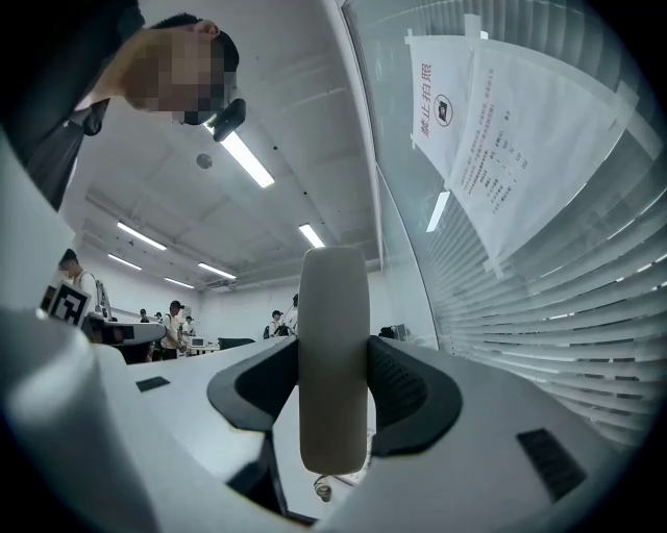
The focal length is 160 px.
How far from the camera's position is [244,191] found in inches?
104.71

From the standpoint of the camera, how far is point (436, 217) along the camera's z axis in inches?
17.87

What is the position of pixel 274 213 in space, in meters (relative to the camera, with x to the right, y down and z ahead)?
(-1.324, -1.090, 3.379)

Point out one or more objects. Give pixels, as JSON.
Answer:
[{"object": "handset", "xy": [335, 355]}]

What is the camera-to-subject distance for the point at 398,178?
0.74m

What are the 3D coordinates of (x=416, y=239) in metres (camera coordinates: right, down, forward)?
(0.417, -0.108, 0.725)

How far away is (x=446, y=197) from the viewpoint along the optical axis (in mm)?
350

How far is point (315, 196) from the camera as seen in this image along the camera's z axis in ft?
9.73

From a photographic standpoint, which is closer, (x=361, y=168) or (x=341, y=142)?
(x=341, y=142)

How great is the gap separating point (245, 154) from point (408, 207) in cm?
165.3

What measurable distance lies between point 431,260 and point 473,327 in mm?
321

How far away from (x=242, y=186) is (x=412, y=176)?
3058mm

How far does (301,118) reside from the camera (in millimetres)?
1619

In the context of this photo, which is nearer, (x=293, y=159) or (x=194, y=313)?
(x=293, y=159)

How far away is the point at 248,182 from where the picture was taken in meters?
2.51

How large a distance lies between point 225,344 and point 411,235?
1.31m

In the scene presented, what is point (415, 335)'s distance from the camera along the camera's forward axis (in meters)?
1.13

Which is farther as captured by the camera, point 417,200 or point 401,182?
point 401,182
